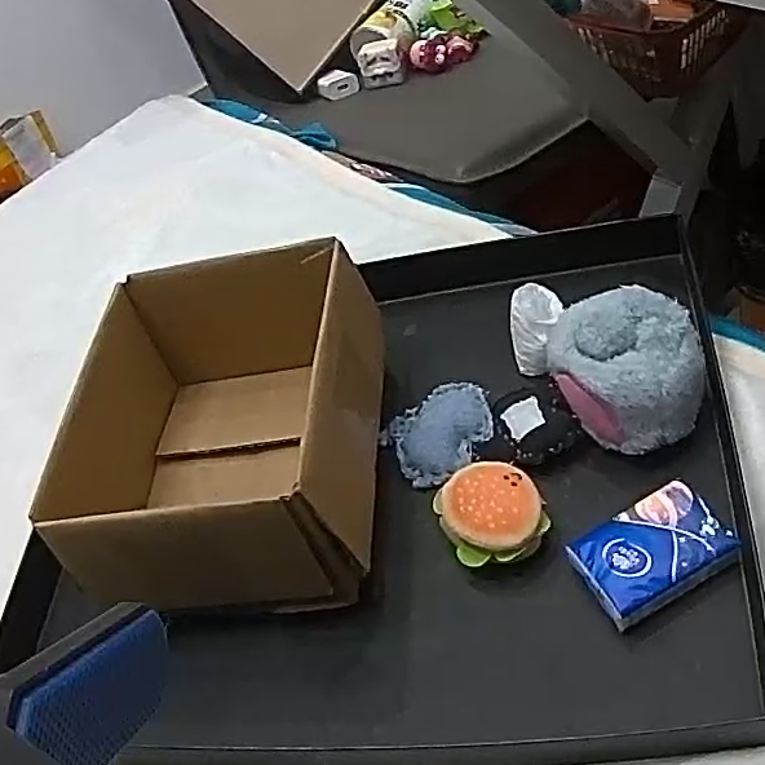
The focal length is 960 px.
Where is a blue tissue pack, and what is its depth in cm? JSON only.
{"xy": [659, 545], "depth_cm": 44.6}
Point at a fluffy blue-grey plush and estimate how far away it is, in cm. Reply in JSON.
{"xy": [631, 353], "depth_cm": 48.9}
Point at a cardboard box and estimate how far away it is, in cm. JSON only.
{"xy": [215, 446], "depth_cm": 57.5}
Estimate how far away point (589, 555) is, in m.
0.454
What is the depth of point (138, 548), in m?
0.440
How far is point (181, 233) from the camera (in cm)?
79.2
